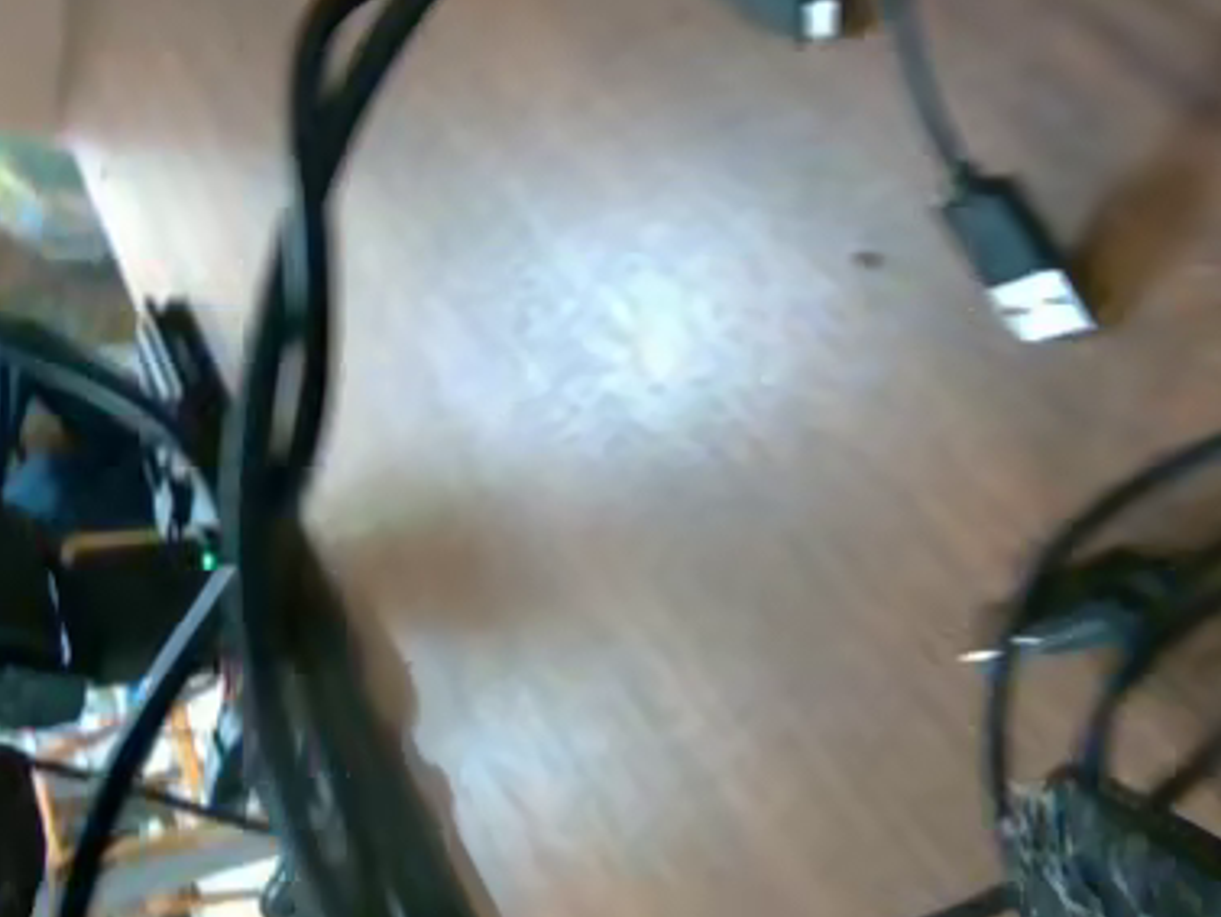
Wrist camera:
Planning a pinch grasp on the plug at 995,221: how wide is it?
Approximately 1.4 centimetres
